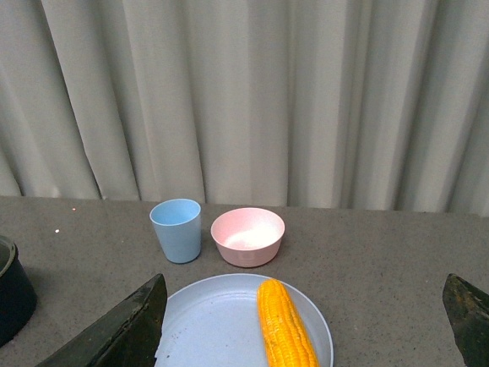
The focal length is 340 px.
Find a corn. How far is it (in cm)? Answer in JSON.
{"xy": [293, 364], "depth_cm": 33.4}
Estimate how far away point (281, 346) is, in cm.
35.2
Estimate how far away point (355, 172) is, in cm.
69.1
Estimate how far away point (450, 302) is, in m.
0.096
